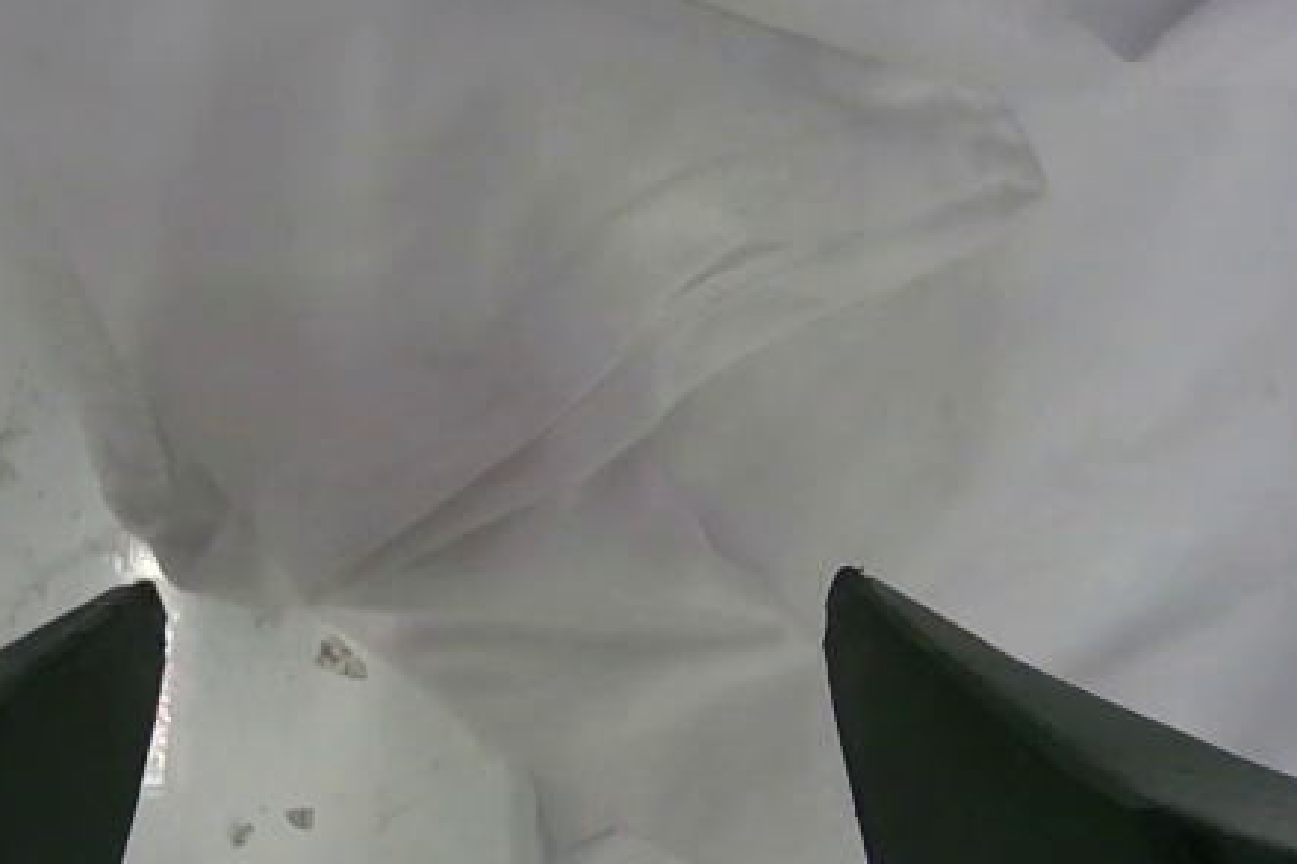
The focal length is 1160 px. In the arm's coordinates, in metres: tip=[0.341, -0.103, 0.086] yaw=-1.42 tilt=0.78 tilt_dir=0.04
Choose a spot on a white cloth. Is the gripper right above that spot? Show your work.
White cloth: pixel (517, 302)
Spot straight below the gripper: (453, 526)
Error right in the picture ~ 0.011 m
Error up in the picture ~ 0.042 m
Picture right, in the arm's axes = (cos(yaw), sin(yaw)) = (cos(-1.42), sin(-1.42)) = (0.150, -0.989)
Picture up, in the arm's axes = (-sin(yaw), cos(yaw)) = (0.989, 0.150)
Move = error right * picture right + error up * picture up = 0.011 * (0.150, -0.989) + 0.042 * (0.989, 0.150) = (0.043, -0.005) m
Target = tip + move = (0.341, -0.103) + (0.043, -0.005) = (0.384, -0.108) m
Length of the move = sqrt(0.043**2 + (-0.005)**2) = 0.043 m
Lined up (within 0.02 m)? 0.043 >= 0.02, so no
